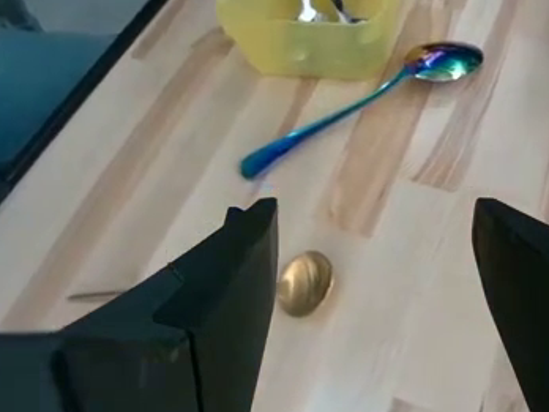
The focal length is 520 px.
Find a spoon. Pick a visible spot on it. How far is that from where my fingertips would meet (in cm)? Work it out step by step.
Where the fingertips would meet: pixel (389, 224), depth ≈ 10.9 cm
Spoon: pixel (442, 62), depth ≈ 38.7 cm
Forward = object depth - fingertip depth = 38.7 - 10.9 = 27.8 cm
Right of the fingertips ≈ 6.7 cm
Down from the fingertips ≈ -7.5 cm
Straight-line distance = sqrt(forward^2 + right^2 + down^2) = sqrt(27.8^2 + 6.7^2 + (-7.5)^2) = 29.6 cm
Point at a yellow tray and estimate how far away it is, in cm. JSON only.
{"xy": [333, 49], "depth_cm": 38.0}
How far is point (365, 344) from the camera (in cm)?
29.0
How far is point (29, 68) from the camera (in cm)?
68.0
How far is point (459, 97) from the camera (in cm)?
38.1
